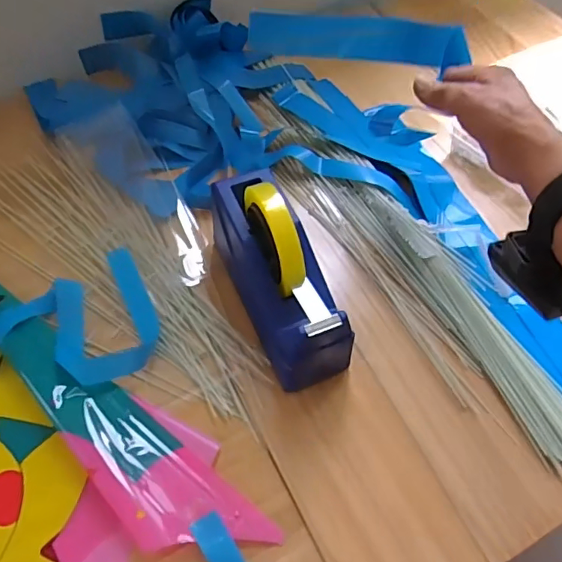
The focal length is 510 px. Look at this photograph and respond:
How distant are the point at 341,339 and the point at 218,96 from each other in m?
0.403

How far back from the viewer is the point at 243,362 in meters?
0.501

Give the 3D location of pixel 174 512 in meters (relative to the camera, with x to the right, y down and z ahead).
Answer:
(-0.088, 0.191, 0.418)

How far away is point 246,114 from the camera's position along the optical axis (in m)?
0.694

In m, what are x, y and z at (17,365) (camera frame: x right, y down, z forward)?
(-0.248, 0.079, 0.476)

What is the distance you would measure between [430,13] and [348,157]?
517 millimetres

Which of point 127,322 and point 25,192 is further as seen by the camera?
point 25,192

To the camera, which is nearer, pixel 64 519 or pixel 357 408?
pixel 64 519

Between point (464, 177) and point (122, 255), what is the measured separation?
1.461ft

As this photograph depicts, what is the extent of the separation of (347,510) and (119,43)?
2.270 feet

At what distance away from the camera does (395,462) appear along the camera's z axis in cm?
45.3

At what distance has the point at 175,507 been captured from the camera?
42.0 cm

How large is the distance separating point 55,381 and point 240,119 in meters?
0.414

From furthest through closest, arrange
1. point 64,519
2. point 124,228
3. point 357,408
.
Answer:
1. point 124,228
2. point 357,408
3. point 64,519

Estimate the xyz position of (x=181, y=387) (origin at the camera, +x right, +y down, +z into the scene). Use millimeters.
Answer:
(-95, 102, 485)

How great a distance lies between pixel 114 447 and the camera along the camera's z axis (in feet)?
1.442

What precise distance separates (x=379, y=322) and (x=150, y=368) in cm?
23.5

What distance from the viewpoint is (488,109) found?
367 mm

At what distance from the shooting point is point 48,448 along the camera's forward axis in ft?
1.482

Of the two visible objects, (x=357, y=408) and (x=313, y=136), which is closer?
(x=357, y=408)

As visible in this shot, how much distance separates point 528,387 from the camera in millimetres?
487

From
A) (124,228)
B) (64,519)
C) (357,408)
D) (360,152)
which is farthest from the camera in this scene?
(360,152)

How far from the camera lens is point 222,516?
417 millimetres
